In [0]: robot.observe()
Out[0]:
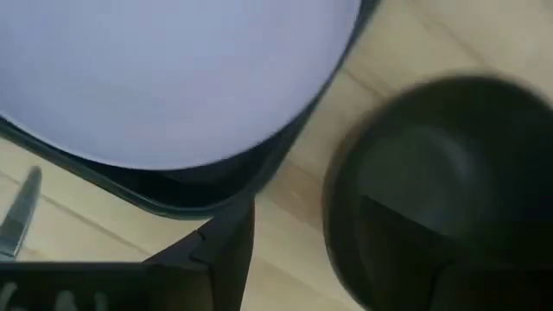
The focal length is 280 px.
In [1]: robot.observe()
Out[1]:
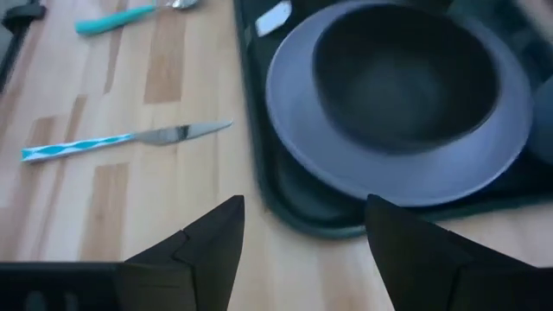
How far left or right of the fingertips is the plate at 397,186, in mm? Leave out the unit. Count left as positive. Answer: -101
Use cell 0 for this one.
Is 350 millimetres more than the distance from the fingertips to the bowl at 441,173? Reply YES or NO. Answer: YES
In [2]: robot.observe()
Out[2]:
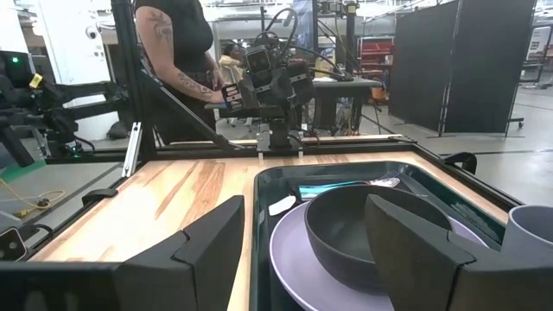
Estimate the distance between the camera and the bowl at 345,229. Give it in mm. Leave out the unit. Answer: 360
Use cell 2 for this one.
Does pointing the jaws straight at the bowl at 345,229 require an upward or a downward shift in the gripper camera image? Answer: down
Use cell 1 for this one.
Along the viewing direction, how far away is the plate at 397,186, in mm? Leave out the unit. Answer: 261
